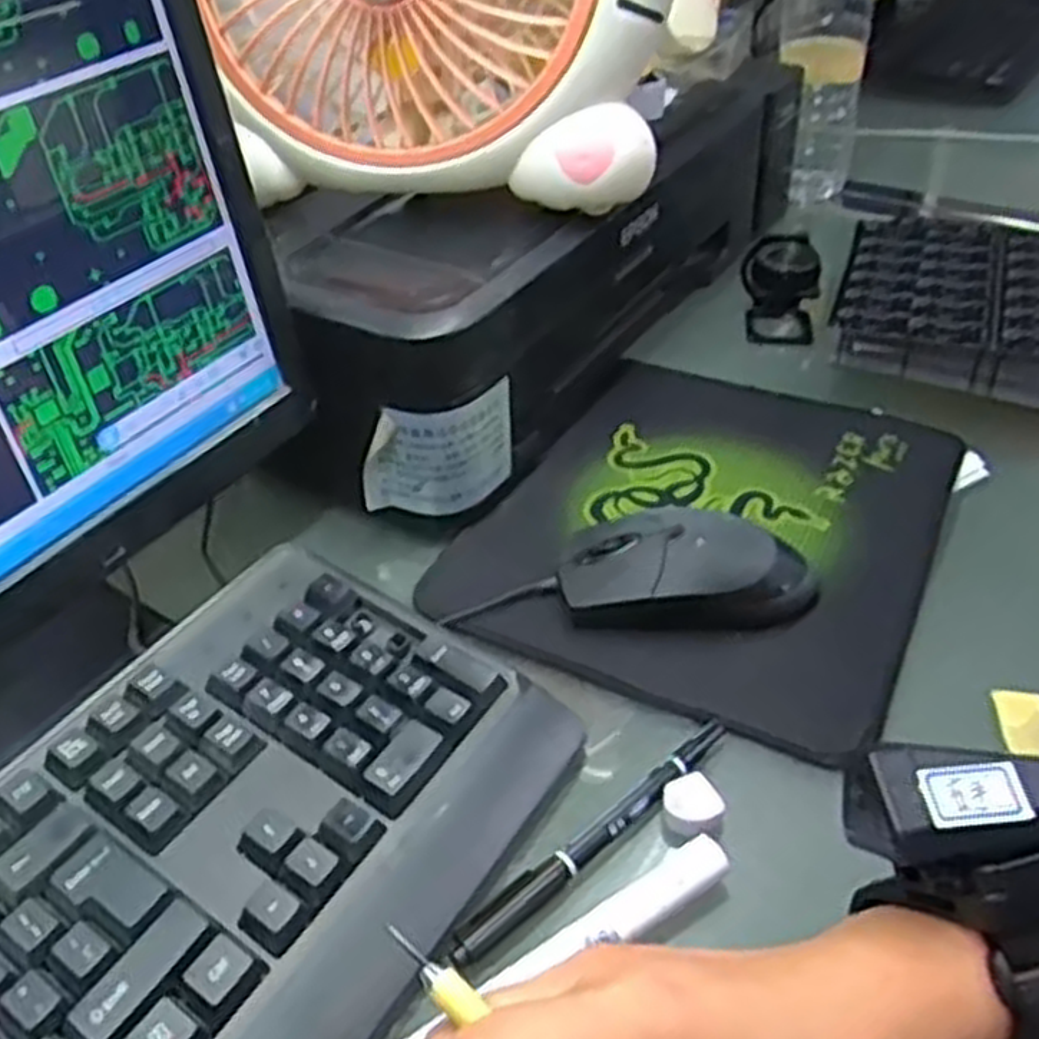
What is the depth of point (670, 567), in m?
0.450
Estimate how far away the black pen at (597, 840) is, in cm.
38.3
